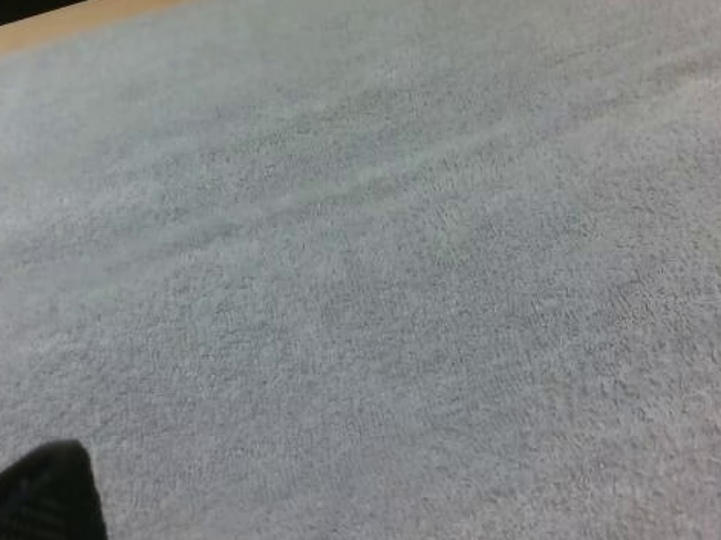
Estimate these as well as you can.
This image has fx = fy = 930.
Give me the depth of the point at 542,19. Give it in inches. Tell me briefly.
I'd say 18.7 inches.
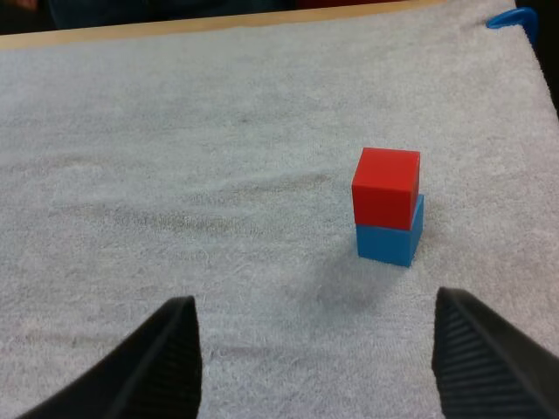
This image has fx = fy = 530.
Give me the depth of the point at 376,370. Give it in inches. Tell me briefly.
I'd say 13.5 inches.
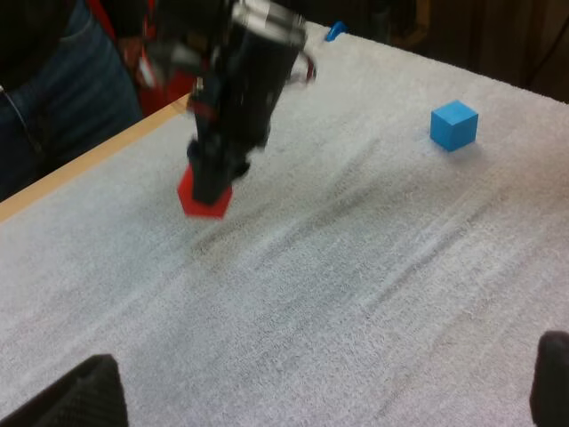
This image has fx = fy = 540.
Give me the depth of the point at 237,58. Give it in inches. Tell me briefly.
I'd say 15.9 inches.
